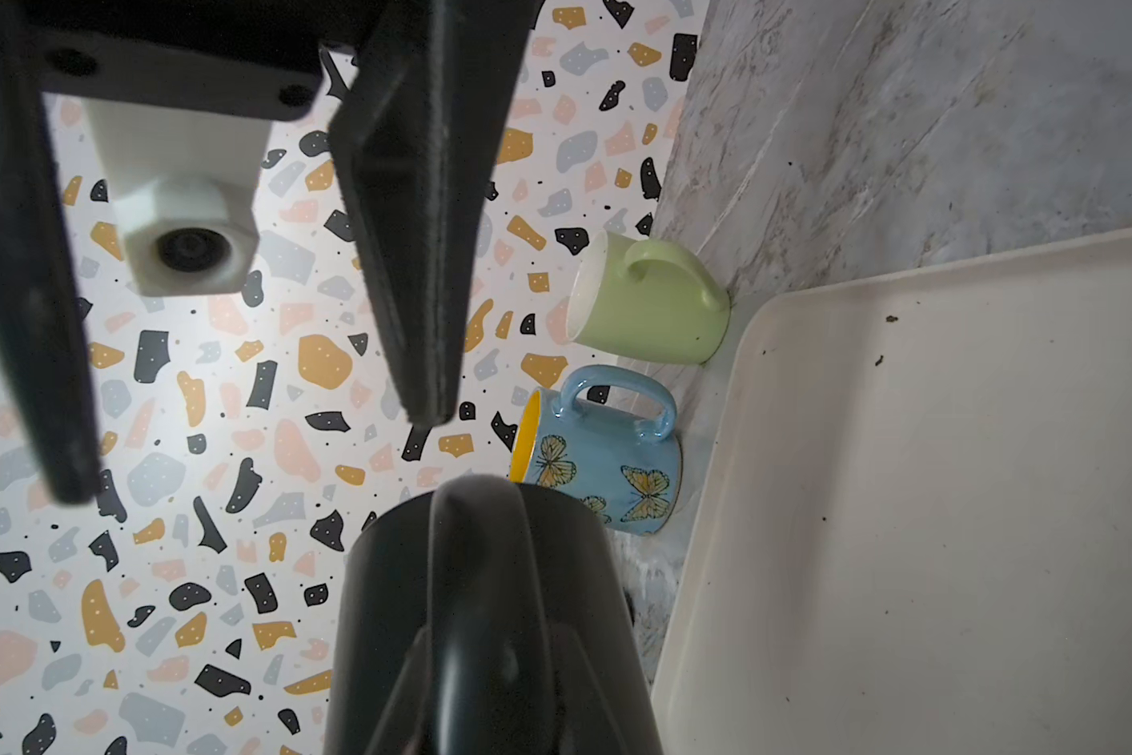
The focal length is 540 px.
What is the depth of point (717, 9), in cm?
59.8
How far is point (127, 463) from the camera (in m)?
0.600
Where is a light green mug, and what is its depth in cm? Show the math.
Position in the image: (647, 302)
Edge pixels: (575, 283), (728, 316)
Apparent span = √((728 - 575)² + (316 - 283)²) = 157 px
True span ≈ 11.8 cm
Depth = focal length · true span / apparent span = 540 · 11.8 / 157 = 40.6 cm
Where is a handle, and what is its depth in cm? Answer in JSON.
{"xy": [588, 375], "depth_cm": 37.7}
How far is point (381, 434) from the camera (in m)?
0.632
